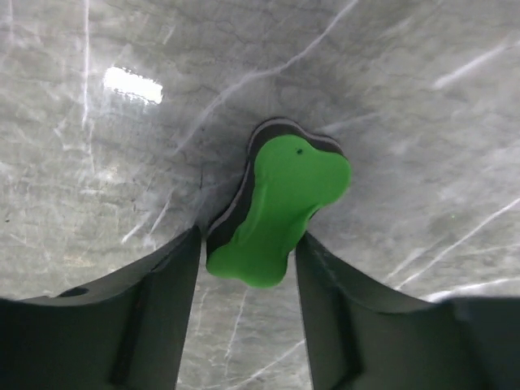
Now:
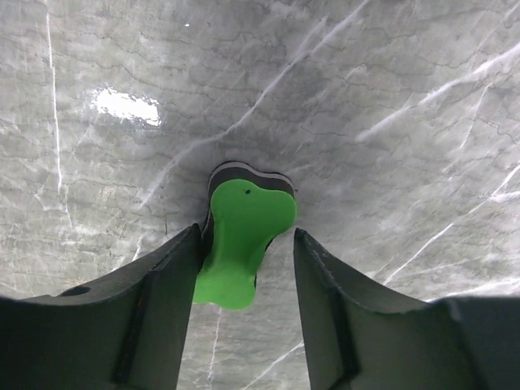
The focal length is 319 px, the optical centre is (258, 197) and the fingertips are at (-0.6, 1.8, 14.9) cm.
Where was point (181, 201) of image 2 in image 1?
[222, 149]
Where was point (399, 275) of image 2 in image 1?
[449, 255]
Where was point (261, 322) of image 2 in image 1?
[291, 298]
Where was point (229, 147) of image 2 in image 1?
[287, 84]
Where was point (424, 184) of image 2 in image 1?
[500, 148]
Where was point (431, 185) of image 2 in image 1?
[507, 150]
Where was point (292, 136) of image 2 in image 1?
[362, 75]
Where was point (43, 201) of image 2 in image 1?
[64, 138]
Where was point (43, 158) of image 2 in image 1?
[68, 83]
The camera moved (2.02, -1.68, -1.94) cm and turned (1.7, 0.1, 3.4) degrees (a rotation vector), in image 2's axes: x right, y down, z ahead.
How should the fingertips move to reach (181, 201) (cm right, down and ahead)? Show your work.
In image 1: (222, 149)
Lens distortion: small
Without the rotation = (222, 149) rotated by (-1.7, -0.1, -3.4) degrees = (219, 161)
Disparity in y = 161 - 201 = -40 px
Pixels from centre = 161 - 197 = -36 px
Depth = (focal length · move down - pixels from centre · move ahead) / disparity = (319 · (-1.68) - (-36) · (-1.94)) / (-40) = (-535.92 - 69.84) / (-40) = -605.76 / (-40) = 15.1 cm
Right of the camera = (x - centre x) · depth / focal length = (181 - 258) · 15.1 / 319 = -3.6 cm
Down from the camera = (y - centre y) · depth / focal length = (201 - 197) · 15.1 / 319 = 0.2 cm
Offset = (right, down, depth) - fingertips = (-3.6, 0.2, 15.1) - (-0.6, 1.8, 14.9) = (-3.0, -1.6, 0.2) cm
If I closed now, would that point be between the fingertips? maybe
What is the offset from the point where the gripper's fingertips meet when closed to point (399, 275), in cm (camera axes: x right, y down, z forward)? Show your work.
In image 1: (449, 255)
Lens distortion: small
Without the rotation = (449, 255) rotated by (-1.7, -0.1, -3.4) degrees = (453, 253)
Disparity in x = 453 - 399 = 54 px
Pixels from centre = 453 - 258 = 195 px
Depth = (focal length · move right - pixels from centre · move ahead) / disparity = (319 · 2.02 - 195 · (-1.94)) / 54 = (644.38 - (-378.3)) / 54 = 1022.68 / 54 = 18.9 cm
Right of the camera = (x - centre x) · depth / focal length = (399 - 258) · 18.9 / 319 = 8.4 cm
Down from the camera = (y - centre y) · depth / focal length = (275 - 197) · 18.9 / 319 = 4.6 cm
Offset = (right, down, depth) - fingertips = (8.4, 4.6, 18.9) - (-0.6, 1.8, 14.9) = (9.0, 2.8, 4.0) cm
If I closed now, would that point be between the fingertips? no
